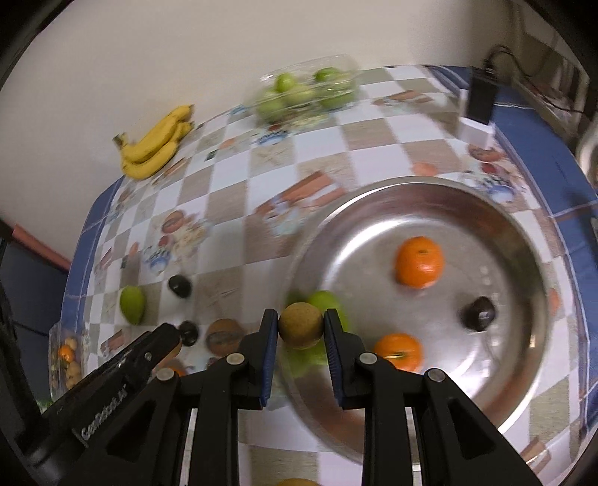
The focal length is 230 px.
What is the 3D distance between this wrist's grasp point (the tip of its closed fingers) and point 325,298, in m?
0.044

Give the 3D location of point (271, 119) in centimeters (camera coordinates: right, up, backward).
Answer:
(-4.2, 22.0, -31.8)

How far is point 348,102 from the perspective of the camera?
11.27 inches

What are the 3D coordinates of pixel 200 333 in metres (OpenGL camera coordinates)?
(-0.105, -0.082, -0.222)

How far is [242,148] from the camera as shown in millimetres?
323

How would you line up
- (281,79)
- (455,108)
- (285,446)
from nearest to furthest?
(285,446) → (455,108) → (281,79)

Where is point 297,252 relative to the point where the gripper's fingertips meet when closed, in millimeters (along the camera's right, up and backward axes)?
(-2, 40, -56)

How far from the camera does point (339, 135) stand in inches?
10.61

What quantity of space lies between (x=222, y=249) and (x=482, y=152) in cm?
34.7

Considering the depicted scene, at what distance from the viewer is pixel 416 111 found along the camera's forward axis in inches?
9.86

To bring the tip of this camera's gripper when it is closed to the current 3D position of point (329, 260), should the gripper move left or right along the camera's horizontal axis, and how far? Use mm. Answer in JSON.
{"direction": "right", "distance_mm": 26}

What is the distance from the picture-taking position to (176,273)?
0.876 feet

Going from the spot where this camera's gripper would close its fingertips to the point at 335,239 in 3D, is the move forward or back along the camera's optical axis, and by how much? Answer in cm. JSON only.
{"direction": "forward", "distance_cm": 6.7}

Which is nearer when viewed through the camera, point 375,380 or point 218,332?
point 375,380

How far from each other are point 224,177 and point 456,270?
1.024 feet

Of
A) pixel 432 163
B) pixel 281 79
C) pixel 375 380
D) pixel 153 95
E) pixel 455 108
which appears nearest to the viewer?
pixel 375 380

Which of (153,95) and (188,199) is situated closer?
(188,199)

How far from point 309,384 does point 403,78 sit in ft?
1.589

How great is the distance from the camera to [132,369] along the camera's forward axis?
8.2 centimetres

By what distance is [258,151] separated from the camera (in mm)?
305

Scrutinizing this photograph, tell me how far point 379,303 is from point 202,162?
351mm

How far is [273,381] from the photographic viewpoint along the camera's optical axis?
7.02 inches

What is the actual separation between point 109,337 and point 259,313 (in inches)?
12.00

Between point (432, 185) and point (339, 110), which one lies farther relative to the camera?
point (339, 110)

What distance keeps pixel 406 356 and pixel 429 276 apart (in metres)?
0.060

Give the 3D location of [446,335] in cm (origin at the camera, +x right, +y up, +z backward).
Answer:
(12.0, -6.3, -15.0)

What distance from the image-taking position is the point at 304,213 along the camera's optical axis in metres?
0.238
